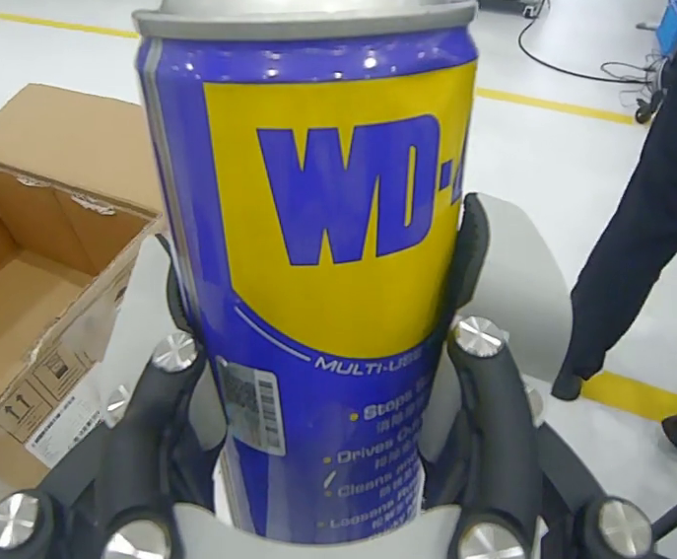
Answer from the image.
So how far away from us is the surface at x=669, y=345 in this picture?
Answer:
122.4 centimeters.
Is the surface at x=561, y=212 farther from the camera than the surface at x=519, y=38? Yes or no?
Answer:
No.
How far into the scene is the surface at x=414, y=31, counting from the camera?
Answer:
6.8 centimeters.
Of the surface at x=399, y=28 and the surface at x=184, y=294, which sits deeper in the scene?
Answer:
The surface at x=184, y=294.
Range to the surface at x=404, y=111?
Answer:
7.0 centimeters.
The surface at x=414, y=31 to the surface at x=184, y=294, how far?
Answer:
6.7 centimeters.
